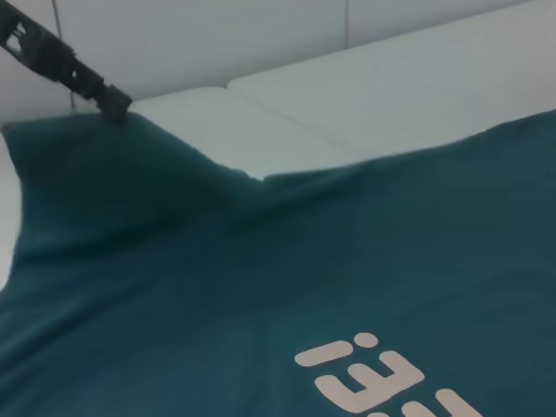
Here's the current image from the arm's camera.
**Quick one: the spot at pixel x=442, y=239 nearer the lens than the spot at pixel x=323, y=363?**
No.

**dist the spot at pixel x=479, y=198 to the spot at pixel x=196, y=328? Reply in plain English.**
The vector from the spot at pixel x=479, y=198 to the spot at pixel x=196, y=328 has a length of 26.3 cm.

**Please tell me the depth of the spot at pixel x=100, y=276 as seen from the camera. Reply in plain English.**
Measured from the camera, the spot at pixel x=100, y=276 is 53.0 cm away.

